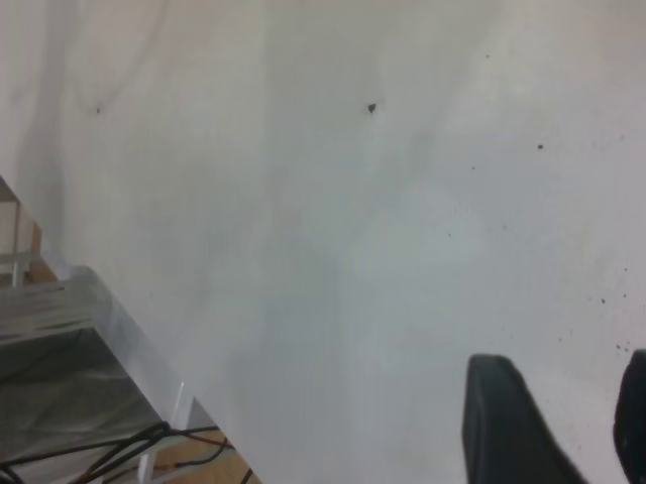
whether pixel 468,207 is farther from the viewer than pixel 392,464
No.
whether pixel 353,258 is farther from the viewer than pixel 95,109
No.
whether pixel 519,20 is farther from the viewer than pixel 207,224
No.
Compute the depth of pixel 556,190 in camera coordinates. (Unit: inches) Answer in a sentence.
Pixel 556,190 is at a depth of 8.7 inches.
